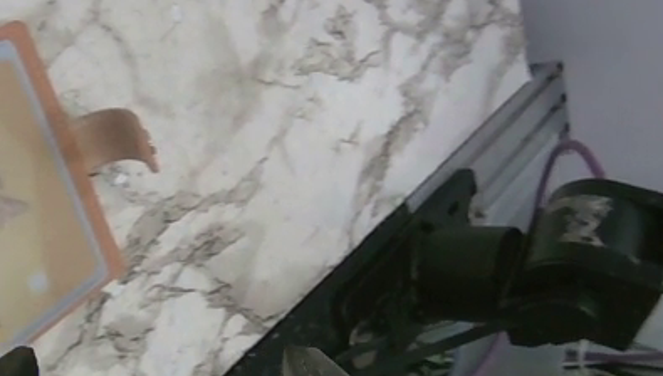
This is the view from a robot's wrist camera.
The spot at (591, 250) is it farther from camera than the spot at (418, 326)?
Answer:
No
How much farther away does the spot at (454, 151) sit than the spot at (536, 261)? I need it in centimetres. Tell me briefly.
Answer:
Just about 14.3 centimetres.
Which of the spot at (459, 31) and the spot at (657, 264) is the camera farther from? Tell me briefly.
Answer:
The more distant is the spot at (459, 31).
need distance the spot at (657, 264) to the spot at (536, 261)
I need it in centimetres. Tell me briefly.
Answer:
Straight line: 5.7 centimetres.
